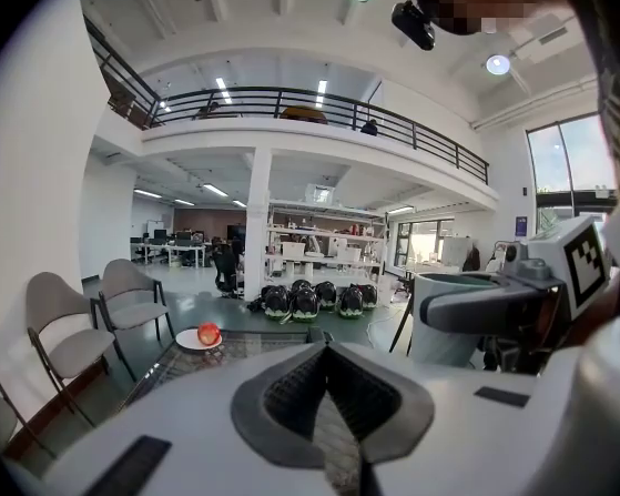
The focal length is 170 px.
- Work out how far the spot at pixel (398, 221) is from the camera's viewpoint.
a: 286 cm b: 613 cm
- b: 613 cm
- Work out how far the spot at pixel (378, 114) is from the camera's viewpoint.
a: 151 cm b: 455 cm c: 262 cm
- c: 262 cm
- Work out how far the spot at pixel (460, 209) is from the camera's viewpoint.
a: 192 cm b: 369 cm
- b: 369 cm
- Work out how far the spot at pixel (224, 280) is from the camera's viewpoint.
a: 511 cm b: 264 cm
- b: 264 cm
- Work out how far the spot at pixel (254, 128) is from the camera's viewpoint.
a: 443 cm b: 219 cm
- b: 219 cm
- Work out how far the spot at pixel (270, 300) is from the camera's viewpoint.
a: 407 cm b: 279 cm c: 191 cm d: 131 cm
- c: 191 cm
